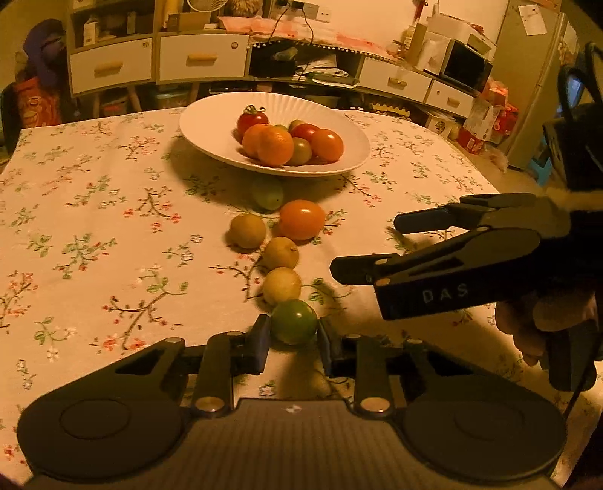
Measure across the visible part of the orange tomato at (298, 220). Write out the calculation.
True span ≈ 3.6 cm
Endpoints: (279, 217), (324, 225)
Span in pixels = √((324 − 279)² + (225 − 217)²) = 46 px
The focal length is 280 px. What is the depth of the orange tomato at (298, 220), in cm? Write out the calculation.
Depth = focal length × true span / span in pixels = 280 × 3.6 / 46 = 21.9 cm
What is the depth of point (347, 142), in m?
0.30
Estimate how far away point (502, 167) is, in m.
1.52
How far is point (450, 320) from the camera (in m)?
0.20
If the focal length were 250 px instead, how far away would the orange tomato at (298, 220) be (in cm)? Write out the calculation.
Depth = focal length × true span / span in pixels = 250 × 3.6 / 46 = 19.6 cm
